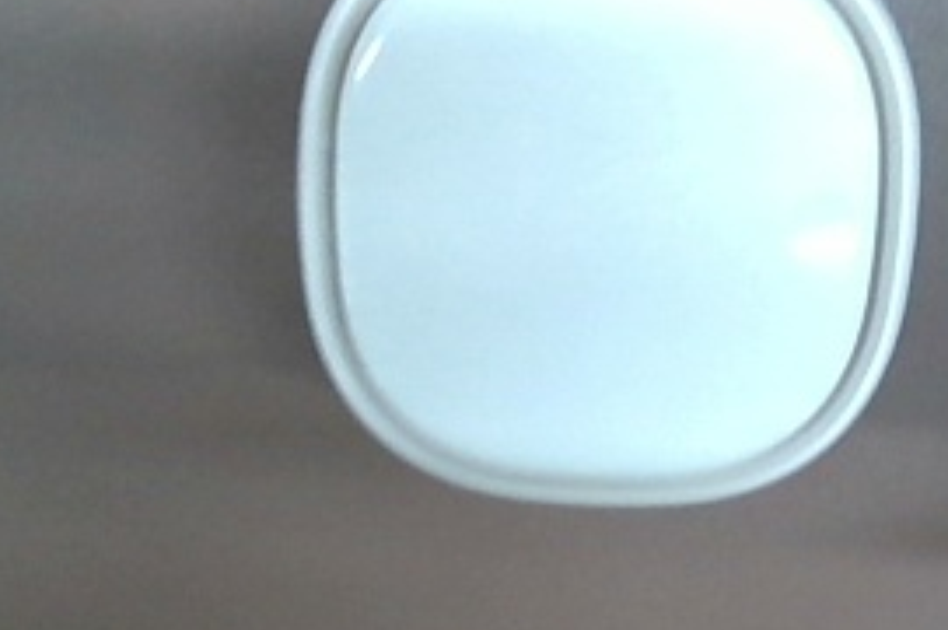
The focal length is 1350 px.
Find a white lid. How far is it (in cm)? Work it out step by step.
Location: (610, 120)
Opposite edges: (302, 196), (914, 196)
Size in pixels = 914 - 302 = 612 px
Actual size ≈ 13.1 cm
Distance = focal length * actual size / size in pixels = 1350 * 13.1 / 612 = 28.9 cm
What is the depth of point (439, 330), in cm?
29.4
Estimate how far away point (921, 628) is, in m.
0.463
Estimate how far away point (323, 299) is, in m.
0.294
